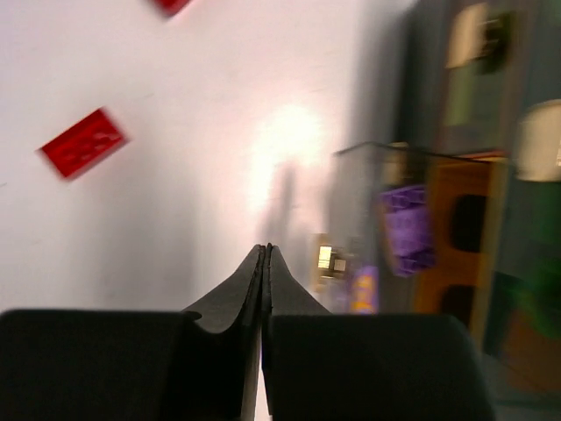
1. Give the range difference of pixel 40,281 relative to pixel 505,234.
10.8 cm.
2. Compute the depth of pixel 195,246 in camera coordinates.
33.2 cm.
3. Which of pixel 343,174 or pixel 458,20 is the shorter distance from the camera?
Pixel 458,20.
4. What depth does the camera see pixel 147,169 at?
32.0 cm.
5. I want to know how far pixel 383,115 is from the camera.
35.4 cm.
